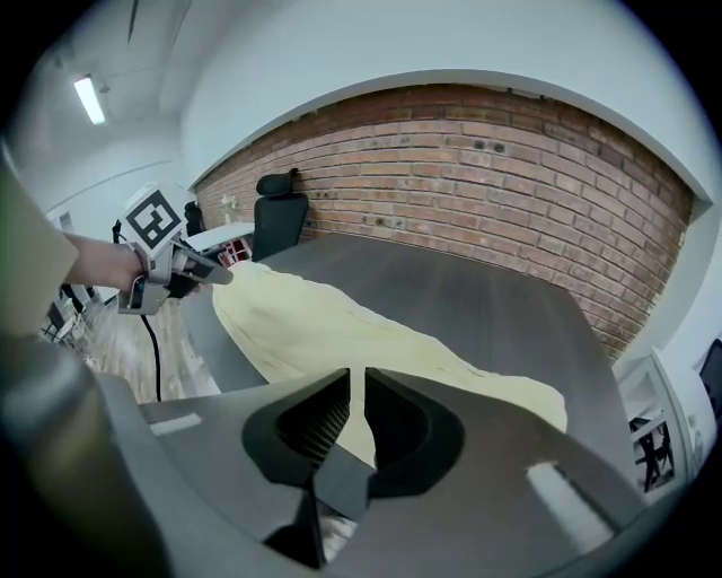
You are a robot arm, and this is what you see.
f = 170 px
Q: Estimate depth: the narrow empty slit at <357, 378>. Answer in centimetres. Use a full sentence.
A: In camera coordinates, the narrow empty slit at <357, 378> has a depth of 24.0 centimeters.
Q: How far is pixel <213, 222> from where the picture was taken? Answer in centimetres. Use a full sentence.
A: The distance from the camera to pixel <213, 222> is 215.2 centimeters.
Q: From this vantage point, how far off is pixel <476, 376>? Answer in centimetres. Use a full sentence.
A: Seen from the camera, pixel <476, 376> lies at a depth of 22.6 centimeters.
